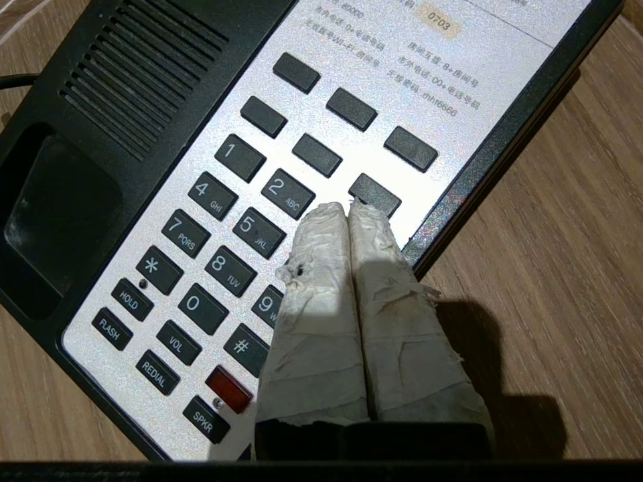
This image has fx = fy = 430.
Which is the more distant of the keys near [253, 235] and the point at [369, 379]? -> The farther one is the keys near [253, 235].
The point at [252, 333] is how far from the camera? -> About 13.5 centimeters.
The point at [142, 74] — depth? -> Estimated at 15.1 centimeters.
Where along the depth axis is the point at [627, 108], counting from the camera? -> 17.0 centimeters or so.
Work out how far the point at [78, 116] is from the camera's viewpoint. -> Estimated at 15.5 centimeters.
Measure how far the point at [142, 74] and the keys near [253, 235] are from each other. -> Just about 7.3 centimeters.
